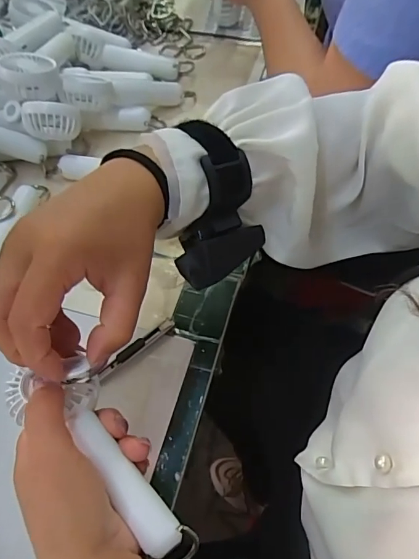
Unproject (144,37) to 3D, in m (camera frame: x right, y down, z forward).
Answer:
(-0.090, -0.321, 0.639)

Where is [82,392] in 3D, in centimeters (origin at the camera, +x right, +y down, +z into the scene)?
(-7.8, 7.0, 25.6)

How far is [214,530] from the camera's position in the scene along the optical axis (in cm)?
93.0

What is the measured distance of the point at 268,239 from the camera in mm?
357

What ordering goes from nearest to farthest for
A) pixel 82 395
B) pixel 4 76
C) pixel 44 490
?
1. pixel 44 490
2. pixel 82 395
3. pixel 4 76

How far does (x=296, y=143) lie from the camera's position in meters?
0.290

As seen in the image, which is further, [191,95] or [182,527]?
[191,95]

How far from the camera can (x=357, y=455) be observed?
23.6 centimetres

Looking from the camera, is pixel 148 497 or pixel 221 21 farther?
pixel 221 21

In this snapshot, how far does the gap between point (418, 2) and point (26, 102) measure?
0.348 metres

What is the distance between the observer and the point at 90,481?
215mm

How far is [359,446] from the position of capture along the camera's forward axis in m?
0.236

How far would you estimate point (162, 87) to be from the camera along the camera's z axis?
547mm

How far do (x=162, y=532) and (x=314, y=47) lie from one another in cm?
53.0

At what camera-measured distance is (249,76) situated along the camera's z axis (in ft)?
2.040

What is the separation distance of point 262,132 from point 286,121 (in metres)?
0.016

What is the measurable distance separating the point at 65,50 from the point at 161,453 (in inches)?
18.80

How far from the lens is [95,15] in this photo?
0.611 meters

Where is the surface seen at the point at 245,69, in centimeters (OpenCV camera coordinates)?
(4.5, -27.1, 62.6)

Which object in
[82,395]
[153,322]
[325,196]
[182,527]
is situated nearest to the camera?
[182,527]

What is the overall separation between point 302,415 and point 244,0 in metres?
0.517

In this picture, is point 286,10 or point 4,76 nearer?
point 4,76
